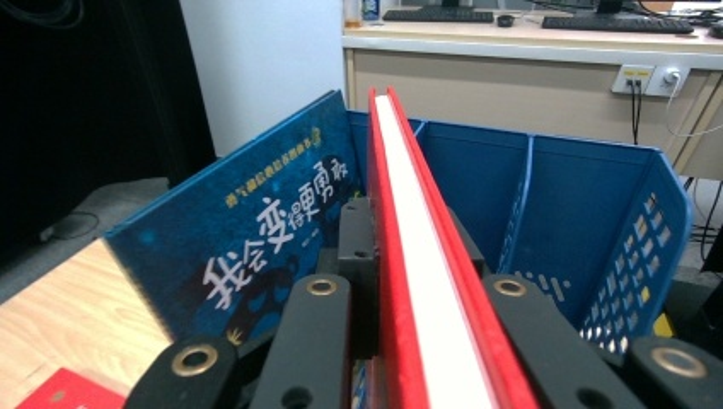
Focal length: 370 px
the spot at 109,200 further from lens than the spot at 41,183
Yes.
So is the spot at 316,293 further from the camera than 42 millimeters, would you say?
Yes.
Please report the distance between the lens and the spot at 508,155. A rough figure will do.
292 millimeters.
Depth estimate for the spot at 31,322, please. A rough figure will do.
484 millimeters.
